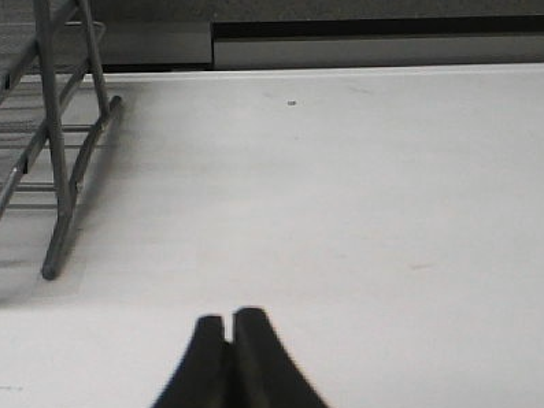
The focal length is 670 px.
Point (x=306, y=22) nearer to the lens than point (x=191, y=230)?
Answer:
no
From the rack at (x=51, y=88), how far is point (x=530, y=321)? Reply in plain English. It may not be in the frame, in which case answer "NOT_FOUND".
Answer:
Taking depth into account, the rack at (x=51, y=88) and point (x=530, y=321) are 34.1 centimeters apart.
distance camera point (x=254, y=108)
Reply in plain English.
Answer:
The estimated depth of point (x=254, y=108) from the camera is 66.4 centimeters.
